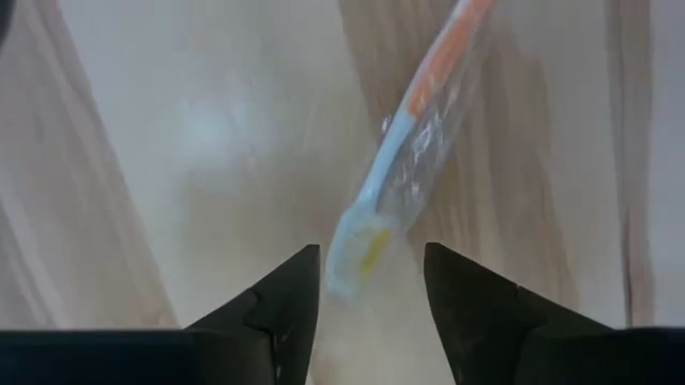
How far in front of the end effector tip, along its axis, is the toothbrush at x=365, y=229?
1.9 cm
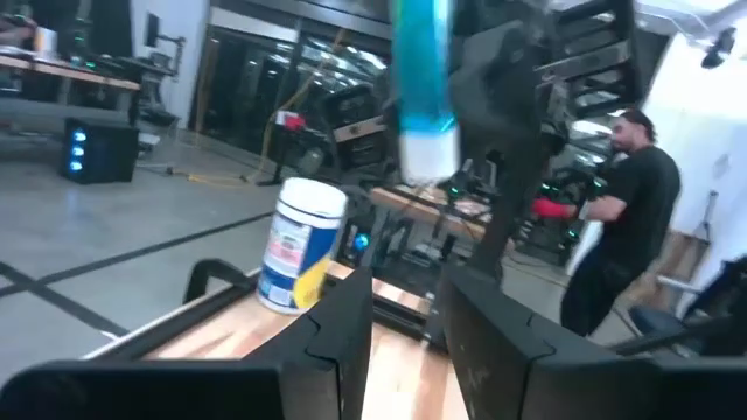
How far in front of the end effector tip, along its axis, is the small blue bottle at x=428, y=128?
5.7 cm
